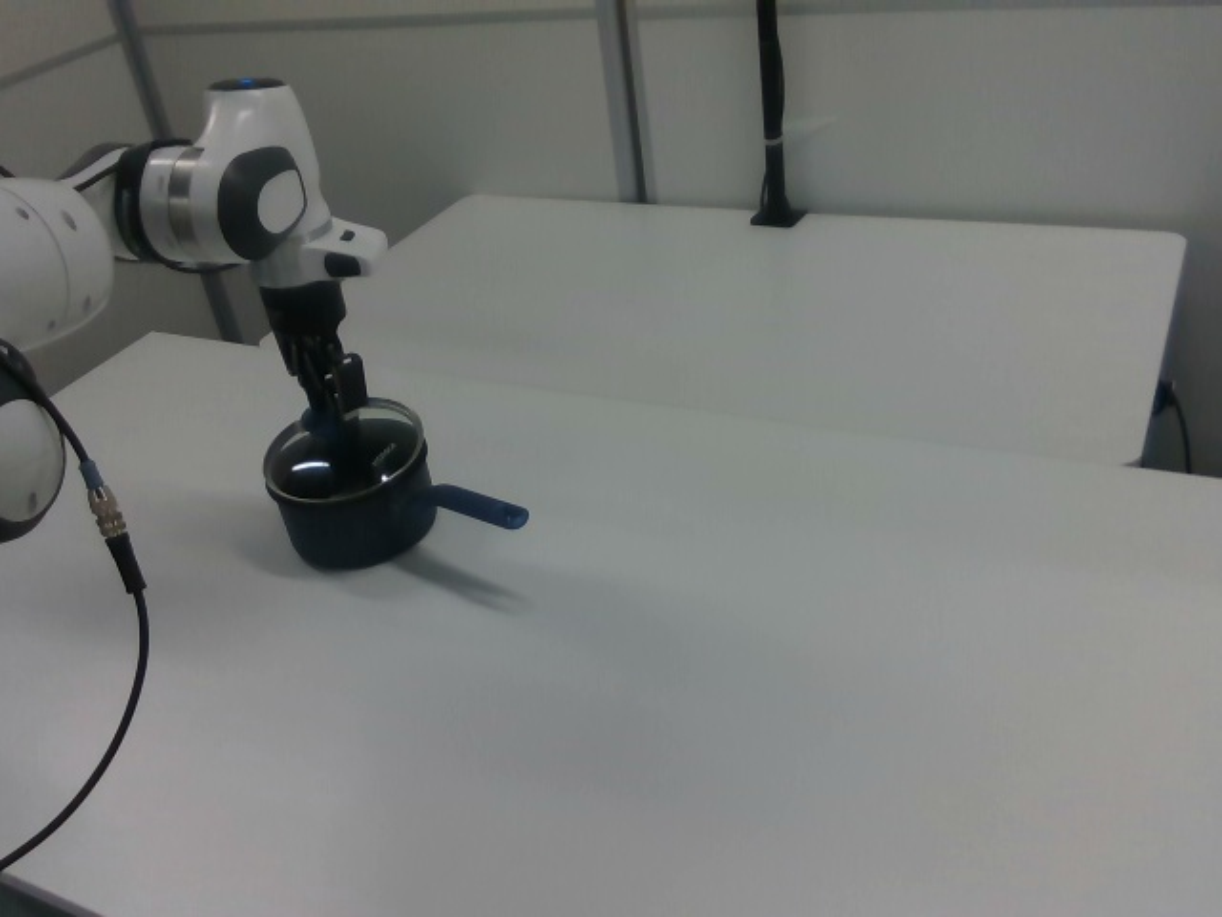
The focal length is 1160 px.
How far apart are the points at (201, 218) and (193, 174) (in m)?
0.036
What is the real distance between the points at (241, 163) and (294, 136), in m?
0.085
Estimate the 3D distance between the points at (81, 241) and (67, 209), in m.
0.023
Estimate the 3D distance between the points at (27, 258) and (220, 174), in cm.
25.6
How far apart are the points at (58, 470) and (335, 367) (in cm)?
45.7
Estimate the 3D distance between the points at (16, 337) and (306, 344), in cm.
43.9
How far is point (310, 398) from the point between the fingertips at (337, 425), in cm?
4.0
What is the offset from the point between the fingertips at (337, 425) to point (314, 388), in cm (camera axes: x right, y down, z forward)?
-2.4, -3.8, -0.1
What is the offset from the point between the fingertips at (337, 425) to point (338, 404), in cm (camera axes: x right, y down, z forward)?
1.8, -1.9, -6.7
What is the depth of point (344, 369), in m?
1.116
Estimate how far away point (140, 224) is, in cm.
96.2
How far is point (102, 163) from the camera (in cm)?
97.1
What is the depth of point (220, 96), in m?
0.989
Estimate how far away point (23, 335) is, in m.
0.725
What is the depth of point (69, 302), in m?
0.753
